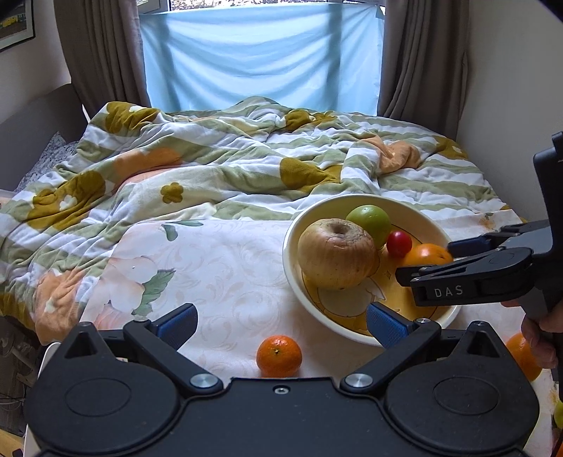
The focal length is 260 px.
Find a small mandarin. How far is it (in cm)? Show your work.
Position in the image: (279, 356)
Edges: (255, 356), (302, 356)
Span in pixels = 302 - 255 = 47 px
Real span ≈ 3.6 cm
Distance = focal length × real span / span in pixels = 260 × 3.6 / 47 = 19.9 cm
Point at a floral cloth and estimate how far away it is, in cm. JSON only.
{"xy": [218, 267], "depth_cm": 28.3}
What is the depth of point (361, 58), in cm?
108.0
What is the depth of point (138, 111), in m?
0.791
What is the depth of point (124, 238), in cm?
31.4
